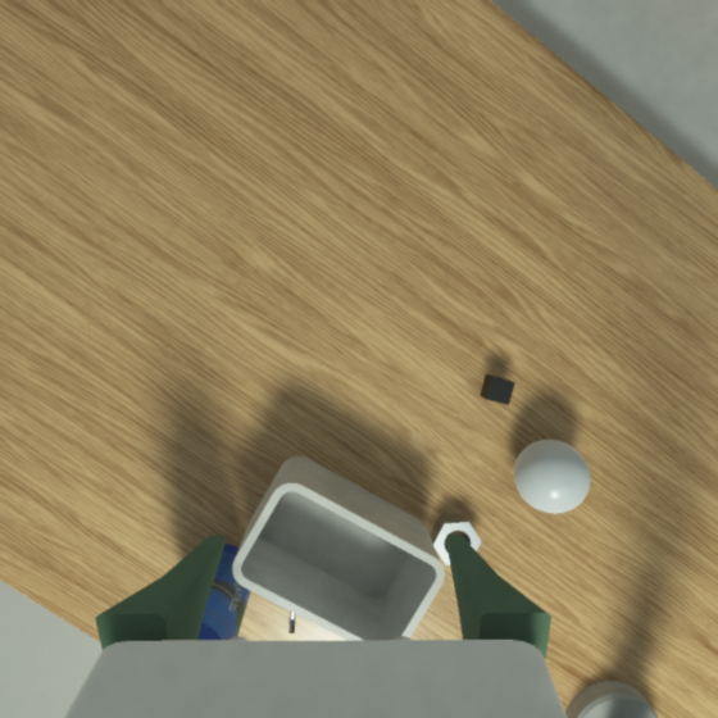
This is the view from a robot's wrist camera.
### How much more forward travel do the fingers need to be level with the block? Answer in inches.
11.5 in

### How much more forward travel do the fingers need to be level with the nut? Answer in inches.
10.2 in

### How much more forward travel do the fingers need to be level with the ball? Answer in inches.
9.4 in

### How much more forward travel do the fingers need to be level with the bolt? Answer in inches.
9.5 in

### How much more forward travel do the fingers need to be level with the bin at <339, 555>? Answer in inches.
10.3 in

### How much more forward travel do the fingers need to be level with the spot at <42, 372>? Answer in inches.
11.4 in

